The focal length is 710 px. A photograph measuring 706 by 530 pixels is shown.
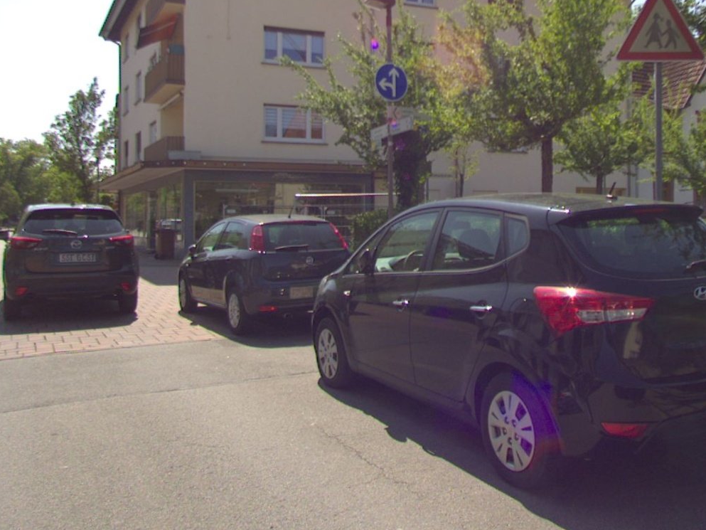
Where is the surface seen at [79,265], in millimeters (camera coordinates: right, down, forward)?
(-3722, -20, 10055)

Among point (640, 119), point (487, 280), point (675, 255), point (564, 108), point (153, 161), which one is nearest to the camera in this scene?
point (675, 255)

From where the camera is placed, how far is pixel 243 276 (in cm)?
915

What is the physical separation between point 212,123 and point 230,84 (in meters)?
1.56

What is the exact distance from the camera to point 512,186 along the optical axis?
2956cm

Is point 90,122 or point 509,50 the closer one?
point 509,50

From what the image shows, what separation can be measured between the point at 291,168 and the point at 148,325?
1488cm

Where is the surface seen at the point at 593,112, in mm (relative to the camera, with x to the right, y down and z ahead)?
(3087, -1909, 8798)

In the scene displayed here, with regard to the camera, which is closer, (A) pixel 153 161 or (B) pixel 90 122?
(A) pixel 153 161

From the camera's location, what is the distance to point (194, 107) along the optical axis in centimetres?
2539

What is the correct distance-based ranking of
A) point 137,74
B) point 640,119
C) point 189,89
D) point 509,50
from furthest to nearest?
point 137,74, point 189,89, point 640,119, point 509,50

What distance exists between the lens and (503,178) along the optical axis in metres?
29.4

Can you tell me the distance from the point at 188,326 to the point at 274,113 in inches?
667

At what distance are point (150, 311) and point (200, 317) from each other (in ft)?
4.71

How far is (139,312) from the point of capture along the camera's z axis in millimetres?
10768

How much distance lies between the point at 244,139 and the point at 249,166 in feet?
3.14

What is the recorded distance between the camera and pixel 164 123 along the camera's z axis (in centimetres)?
2953

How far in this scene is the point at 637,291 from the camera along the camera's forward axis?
3.55 metres

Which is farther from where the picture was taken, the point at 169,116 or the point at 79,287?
the point at 169,116

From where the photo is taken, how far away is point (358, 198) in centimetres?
3217

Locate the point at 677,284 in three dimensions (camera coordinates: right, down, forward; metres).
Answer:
(1.67, 0.10, 3.56)

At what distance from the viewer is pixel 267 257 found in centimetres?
904

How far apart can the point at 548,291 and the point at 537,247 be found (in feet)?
1.10
